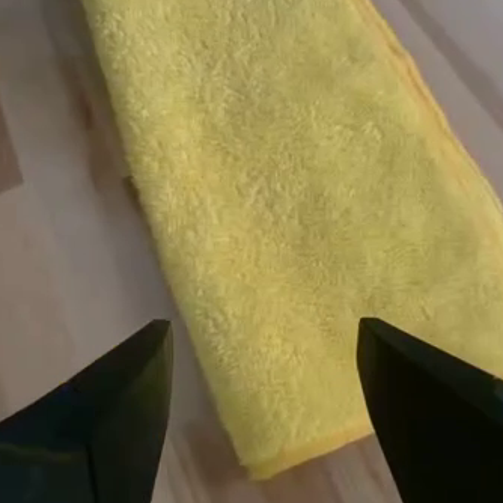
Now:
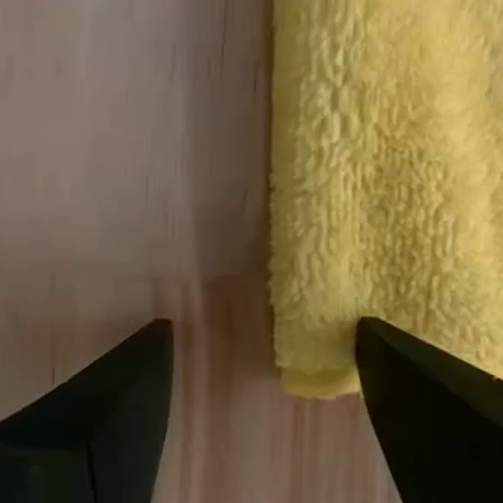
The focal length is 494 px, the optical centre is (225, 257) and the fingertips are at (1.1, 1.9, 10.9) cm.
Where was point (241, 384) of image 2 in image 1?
[227, 487]
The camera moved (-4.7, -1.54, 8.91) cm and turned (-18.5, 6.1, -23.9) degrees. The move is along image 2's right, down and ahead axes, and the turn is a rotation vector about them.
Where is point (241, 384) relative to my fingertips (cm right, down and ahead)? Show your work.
Same point in image 1: (227, 487)
Lens distortion: small
Corrected for the turn = (227, 487) rotated by (18.5, -6.1, 23.9) degrees = (122, 291)
Parallax in x = 122 - 241 = -119 px
Pixels from centre = 122 - 225 = -103 px
Depth = (focal length × move right - pixels from centre × move ahead) / parallax = (494 × (-4.7) - (-103) × 8.91) / (-119) = (-2321.8 - (-917.73)) / (-119) = -1404.07 / (-119) = 11.8 cm
Right of the camera = (x - centre x) × depth / focal length = (241 - 225) × 11.8 / 494 = 0.4 cm
Down from the camera = (y - centre y) × depth / focal length = (384 - 257) × 11.8 / 494 = 3.0 cm
Offset = (right, down, depth) - fingertips = (0.4, 3.0, 11.8) - (1.1, 1.9, 10.9) = (-0.7, 1.1, 0.9) cm
Between the fingers? maybe
